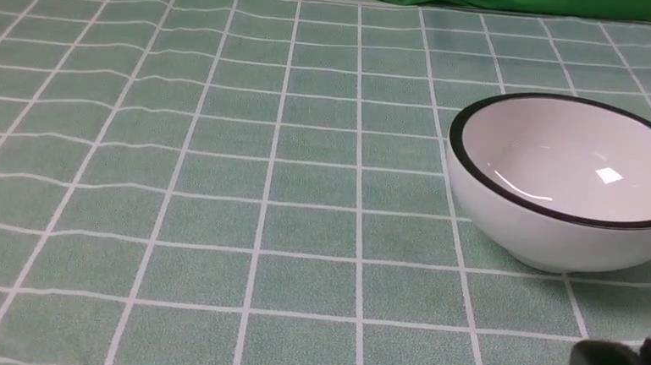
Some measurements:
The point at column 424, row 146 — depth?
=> 0.445 m
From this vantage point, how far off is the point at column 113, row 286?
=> 0.328 m
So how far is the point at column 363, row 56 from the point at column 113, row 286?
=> 0.278 m
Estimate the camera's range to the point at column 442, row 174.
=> 0.422 m
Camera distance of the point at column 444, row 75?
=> 0.525 m
